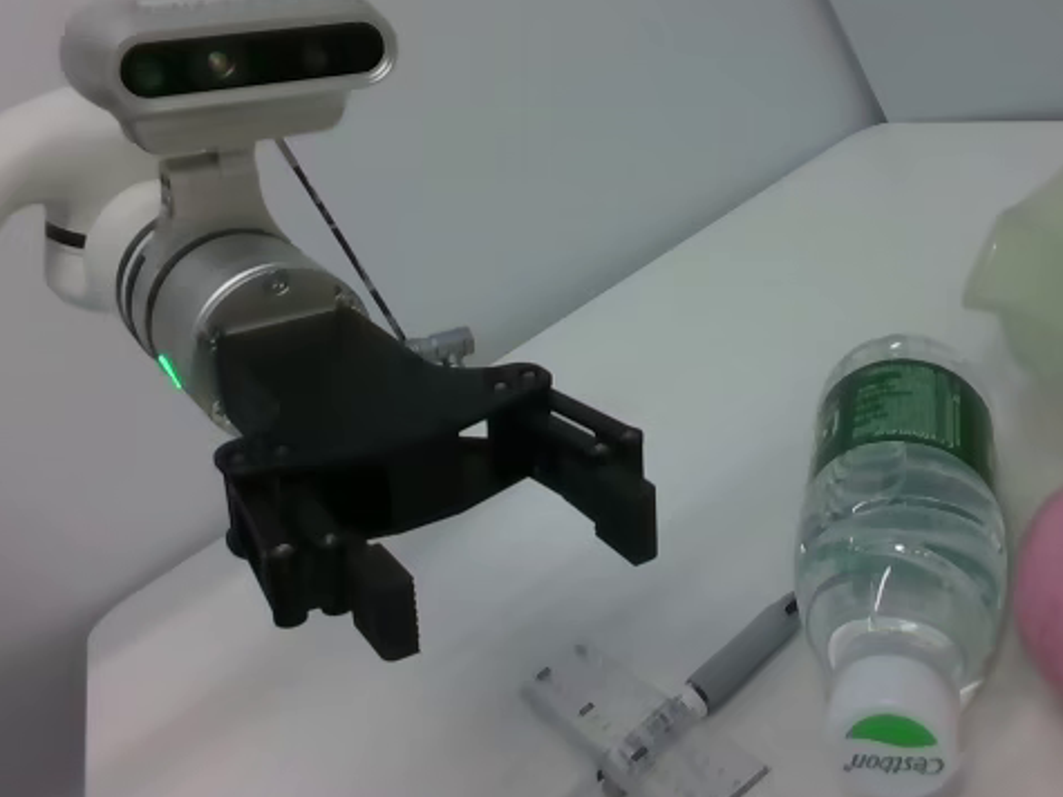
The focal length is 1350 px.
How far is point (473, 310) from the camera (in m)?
0.881
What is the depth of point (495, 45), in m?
0.853
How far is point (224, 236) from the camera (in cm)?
41.0
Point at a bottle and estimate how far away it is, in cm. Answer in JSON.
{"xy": [902, 560], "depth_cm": 36.1}
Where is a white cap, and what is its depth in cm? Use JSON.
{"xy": [894, 713], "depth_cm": 32.2}
